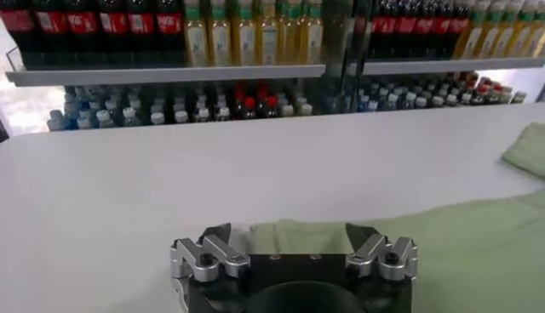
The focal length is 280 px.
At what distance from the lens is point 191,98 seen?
1026 millimetres

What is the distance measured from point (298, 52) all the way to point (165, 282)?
0.843 meters

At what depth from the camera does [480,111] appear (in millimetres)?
456

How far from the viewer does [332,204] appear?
10.18 inches

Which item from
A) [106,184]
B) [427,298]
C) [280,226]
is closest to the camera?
[427,298]

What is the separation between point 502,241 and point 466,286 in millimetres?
70

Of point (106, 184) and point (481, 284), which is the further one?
point (106, 184)

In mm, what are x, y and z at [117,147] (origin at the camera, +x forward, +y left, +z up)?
(320, 177, 15)

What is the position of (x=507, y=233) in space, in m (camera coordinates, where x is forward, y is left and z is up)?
(0.238, -0.201, -0.062)

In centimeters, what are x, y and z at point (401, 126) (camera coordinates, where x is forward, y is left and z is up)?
(39.9, -18.4, 5.0)

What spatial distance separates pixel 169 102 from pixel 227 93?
0.208 m

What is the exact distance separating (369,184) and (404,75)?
1160 mm

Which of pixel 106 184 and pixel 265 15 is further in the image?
pixel 265 15

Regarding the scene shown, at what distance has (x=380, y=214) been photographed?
0.824ft

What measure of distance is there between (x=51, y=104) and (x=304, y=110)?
115.3cm

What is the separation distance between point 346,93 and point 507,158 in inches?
22.80

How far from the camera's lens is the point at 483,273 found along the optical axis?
0.668ft

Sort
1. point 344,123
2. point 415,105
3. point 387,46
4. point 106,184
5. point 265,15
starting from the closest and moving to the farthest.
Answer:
point 106,184
point 344,123
point 265,15
point 387,46
point 415,105

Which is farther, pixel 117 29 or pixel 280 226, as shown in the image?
pixel 117 29

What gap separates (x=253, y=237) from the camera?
0.729ft

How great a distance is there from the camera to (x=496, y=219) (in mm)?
252

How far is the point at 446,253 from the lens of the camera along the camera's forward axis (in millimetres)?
218

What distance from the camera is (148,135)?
0.346 metres
